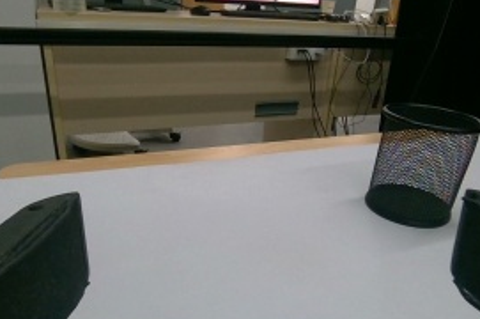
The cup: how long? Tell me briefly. Estimated 0.123 metres.
